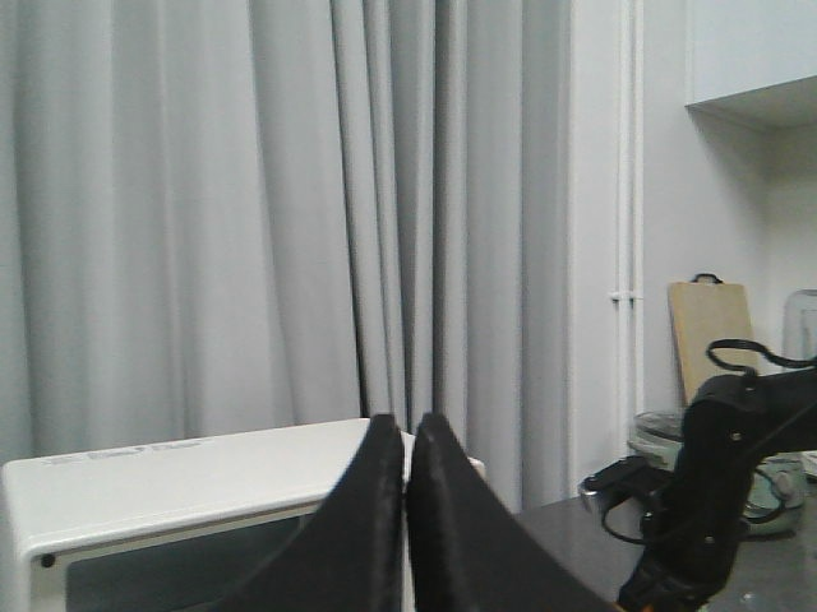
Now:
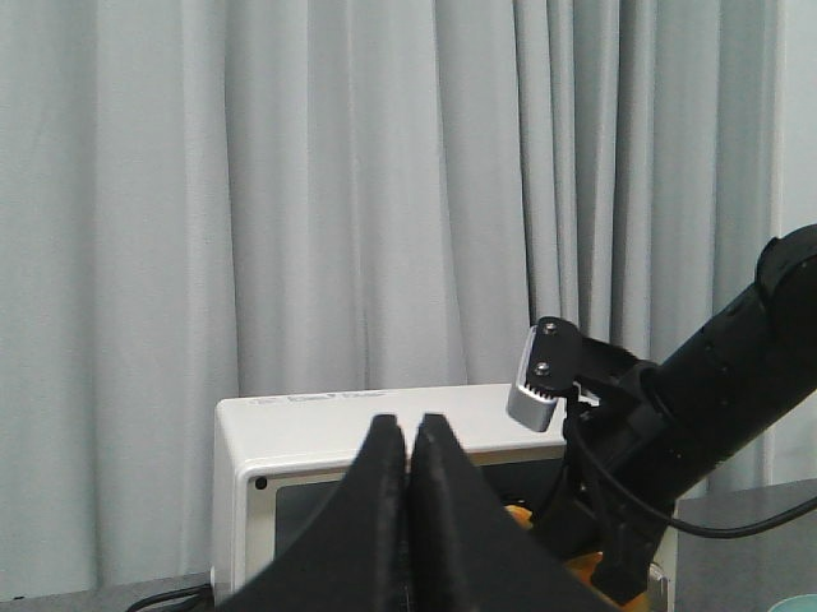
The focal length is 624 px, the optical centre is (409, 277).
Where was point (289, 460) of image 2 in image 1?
[81, 533]
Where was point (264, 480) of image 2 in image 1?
[52, 557]
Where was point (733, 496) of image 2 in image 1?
[544, 510]
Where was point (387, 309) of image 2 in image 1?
[207, 349]
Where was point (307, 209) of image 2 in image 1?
[114, 246]
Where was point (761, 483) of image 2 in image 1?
[565, 494]
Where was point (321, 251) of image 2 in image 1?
[131, 290]
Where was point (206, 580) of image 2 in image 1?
out of view
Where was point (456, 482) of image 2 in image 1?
on the gripper
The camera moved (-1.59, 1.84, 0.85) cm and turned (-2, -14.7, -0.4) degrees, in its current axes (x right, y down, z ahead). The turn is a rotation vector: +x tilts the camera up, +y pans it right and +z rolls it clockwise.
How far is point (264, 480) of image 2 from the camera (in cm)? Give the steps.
Same point in image 1: (52, 557)
Lens distortion: small
Corrected for the turn = (52, 557) rotated by (2, 14.7, 0.4) degrees = (243, 503)
Disparity in y = 503 − 480 = 23 px
Pixels from centre = 503 − 277 = 226 px
Depth = (focal length × move down − pixels from centre × move ahead) / disparity = (624 × 1.84 − 226 × 0.85) / 23 = (1148.16 − 192.1) / 23 = 956.06 / 23 = 41.6 cm
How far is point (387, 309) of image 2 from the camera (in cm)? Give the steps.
Same point in image 1: (207, 349)
Lens distortion: small
Corrected for the turn = (207, 349) rotated by (2, 14.7, 0.4) degrees = (374, 323)
Disparity in y = 323 − 309 = 14 px
Pixels from centre = 323 − 277 = 46 px
Depth = (focal length × move down − pixels from centre × move ahead) / disparity = (624 × 1.84 − 46 × 0.85) / 14 = (1148.16 − 39.1) / 14 = 1109.06 / 14 = 79.2 cm
